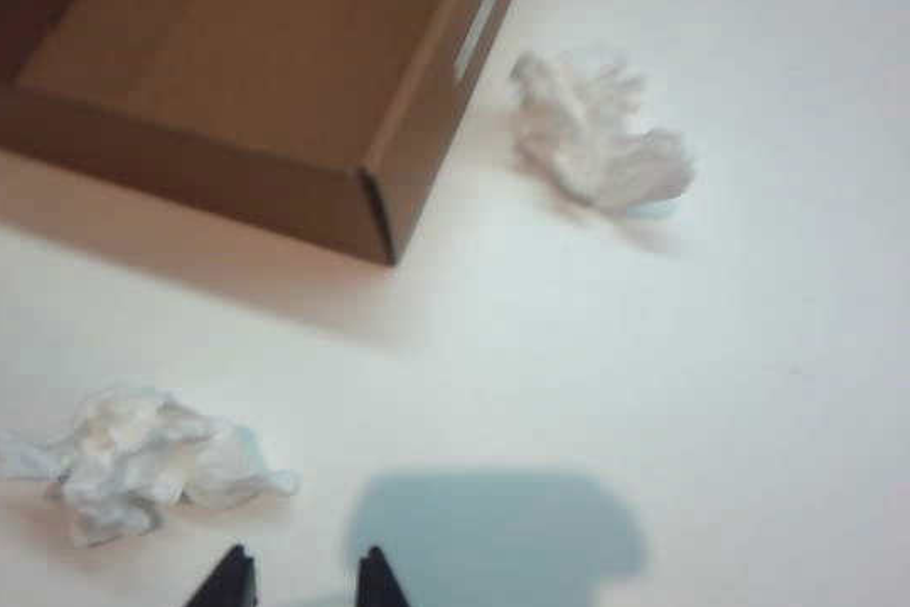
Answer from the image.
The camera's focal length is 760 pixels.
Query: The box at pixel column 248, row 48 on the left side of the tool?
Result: Yes.
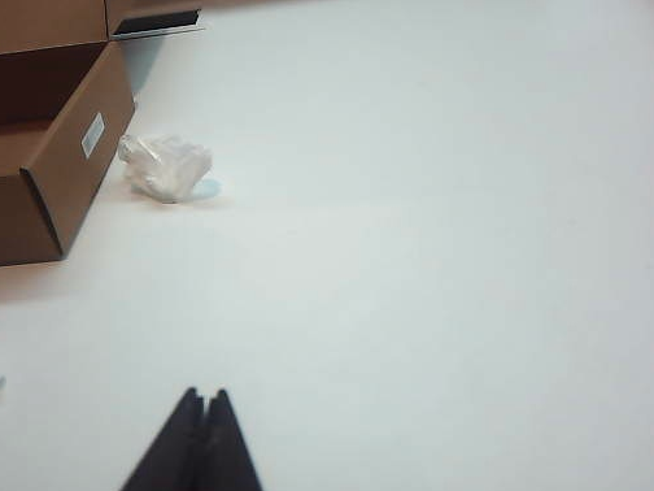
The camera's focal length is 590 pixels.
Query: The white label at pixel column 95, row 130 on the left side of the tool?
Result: Yes.
